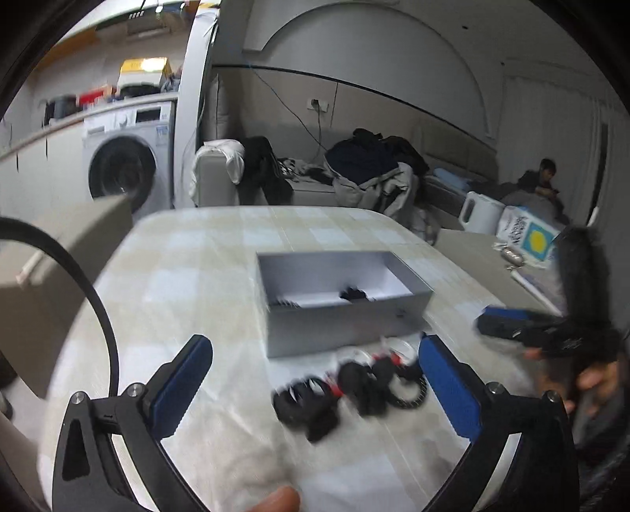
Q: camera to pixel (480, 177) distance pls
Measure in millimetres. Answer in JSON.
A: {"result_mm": 2481}
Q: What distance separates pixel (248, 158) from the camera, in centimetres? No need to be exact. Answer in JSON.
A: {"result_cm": 121}
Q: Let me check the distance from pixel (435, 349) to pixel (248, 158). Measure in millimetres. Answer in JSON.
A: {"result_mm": 1362}
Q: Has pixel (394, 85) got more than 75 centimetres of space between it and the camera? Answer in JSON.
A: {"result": true}
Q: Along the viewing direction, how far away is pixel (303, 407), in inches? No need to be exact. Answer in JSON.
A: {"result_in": 6}
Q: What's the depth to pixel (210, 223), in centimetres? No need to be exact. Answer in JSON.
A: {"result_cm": 49}
